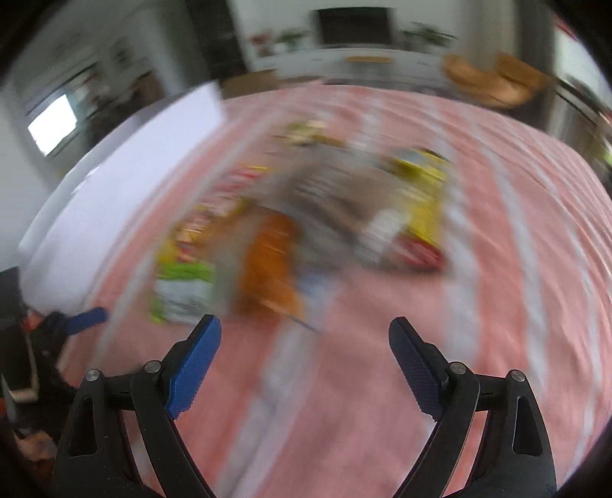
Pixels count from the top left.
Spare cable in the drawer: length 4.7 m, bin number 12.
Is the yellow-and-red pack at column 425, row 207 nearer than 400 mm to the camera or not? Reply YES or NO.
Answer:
YES.
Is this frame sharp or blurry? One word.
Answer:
Blurry
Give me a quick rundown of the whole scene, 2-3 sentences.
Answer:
A table covered in a pink-and-white striped cloth holds a cluster of packets and clear or greyish plastic, with an orange-brown item among them. Two dark gripper fingers are in the foreground, and a large white panel-like object stands along the left side. Behind the table there's a room with a dark screen, some plants and a tan chair-like object.
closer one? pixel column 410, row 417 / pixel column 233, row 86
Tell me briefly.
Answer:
Going with pixel column 410, row 417.
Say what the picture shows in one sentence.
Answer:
A gripper's two black fingers reach over a table with a pink-and-white striped cloth, where a pile of colourful packets and plastic wrapping sits.
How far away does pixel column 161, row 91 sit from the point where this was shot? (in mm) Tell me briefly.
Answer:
2700 mm.
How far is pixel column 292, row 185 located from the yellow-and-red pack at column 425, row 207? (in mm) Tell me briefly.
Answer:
About 117 mm.
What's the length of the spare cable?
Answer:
4.7 m
